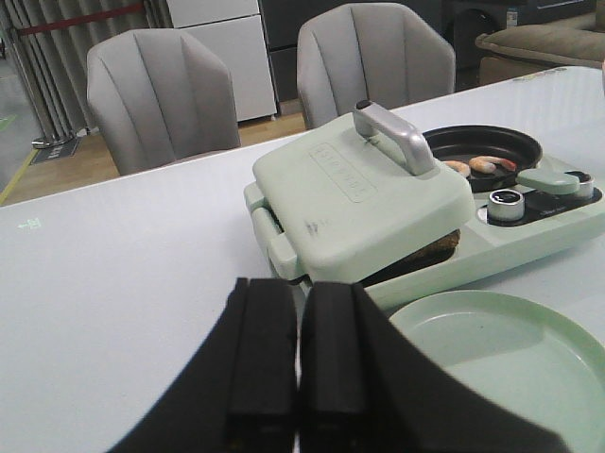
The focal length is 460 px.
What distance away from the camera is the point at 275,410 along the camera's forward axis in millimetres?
73

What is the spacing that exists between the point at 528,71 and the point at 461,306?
59.02 inches

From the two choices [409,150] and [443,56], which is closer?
[409,150]

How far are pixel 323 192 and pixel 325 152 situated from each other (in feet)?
0.264

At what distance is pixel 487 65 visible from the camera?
1.834 meters

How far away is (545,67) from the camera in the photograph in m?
1.593

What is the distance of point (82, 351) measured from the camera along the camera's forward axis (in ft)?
1.552

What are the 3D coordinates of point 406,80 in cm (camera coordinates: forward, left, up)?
(142.1, -31.4, 38.2)

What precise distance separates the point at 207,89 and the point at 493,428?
1.696 m

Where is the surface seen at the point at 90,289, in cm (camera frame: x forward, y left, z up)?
(56.9, 26.0, -10.2)

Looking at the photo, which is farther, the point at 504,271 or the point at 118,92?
the point at 118,92

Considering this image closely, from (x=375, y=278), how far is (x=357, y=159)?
5.53 inches

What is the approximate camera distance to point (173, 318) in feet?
1.635

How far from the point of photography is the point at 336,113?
1.410 metres

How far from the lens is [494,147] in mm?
619

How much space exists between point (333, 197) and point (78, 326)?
0.313 m

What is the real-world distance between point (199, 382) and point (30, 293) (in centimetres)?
60.5

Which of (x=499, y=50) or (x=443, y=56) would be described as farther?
(x=499, y=50)

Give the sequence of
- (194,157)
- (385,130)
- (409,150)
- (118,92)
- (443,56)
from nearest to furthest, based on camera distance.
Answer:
(409,150), (385,130), (443,56), (118,92), (194,157)

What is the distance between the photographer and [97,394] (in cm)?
42.2

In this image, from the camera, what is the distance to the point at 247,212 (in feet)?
2.247

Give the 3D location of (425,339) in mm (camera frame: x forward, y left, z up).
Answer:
(416, -110, -120)

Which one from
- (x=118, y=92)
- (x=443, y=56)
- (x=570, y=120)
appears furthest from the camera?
(x=118, y=92)
